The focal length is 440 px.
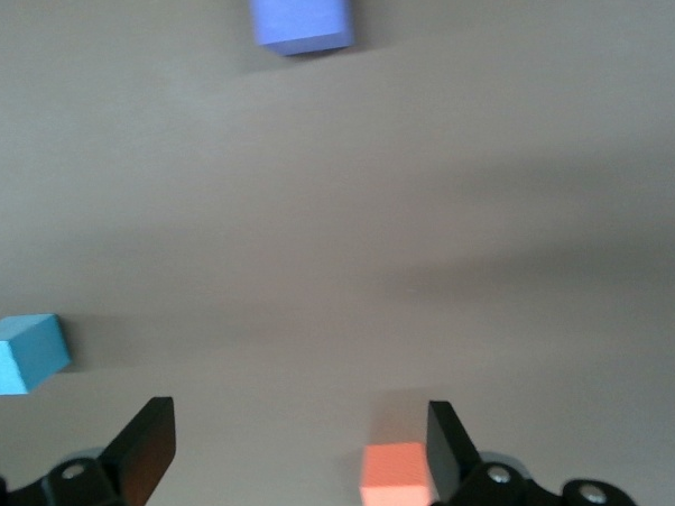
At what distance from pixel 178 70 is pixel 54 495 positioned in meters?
0.355

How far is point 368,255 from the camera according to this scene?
0.401 metres

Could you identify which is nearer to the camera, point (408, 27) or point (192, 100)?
point (408, 27)

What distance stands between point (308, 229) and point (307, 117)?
0.099 meters

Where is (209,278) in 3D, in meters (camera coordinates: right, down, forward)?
(-0.127, 0.026, 0.428)

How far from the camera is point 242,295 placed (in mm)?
429

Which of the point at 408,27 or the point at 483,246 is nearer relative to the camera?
the point at 408,27

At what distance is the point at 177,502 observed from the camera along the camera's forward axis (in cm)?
52.6

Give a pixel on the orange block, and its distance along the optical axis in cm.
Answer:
(396, 480), 41.4 cm

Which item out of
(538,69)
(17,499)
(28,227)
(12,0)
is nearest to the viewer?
(17,499)

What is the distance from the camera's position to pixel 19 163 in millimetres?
416

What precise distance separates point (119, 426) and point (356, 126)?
433 mm

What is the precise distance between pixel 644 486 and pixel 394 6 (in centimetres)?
51.3

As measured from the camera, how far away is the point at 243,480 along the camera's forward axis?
0.502 m

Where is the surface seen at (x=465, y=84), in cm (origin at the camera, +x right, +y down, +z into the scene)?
(10.3, -13.5, 34.7)

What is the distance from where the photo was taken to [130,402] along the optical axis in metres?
0.488

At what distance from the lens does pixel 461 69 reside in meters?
0.344

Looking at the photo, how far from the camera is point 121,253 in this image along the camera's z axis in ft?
1.418
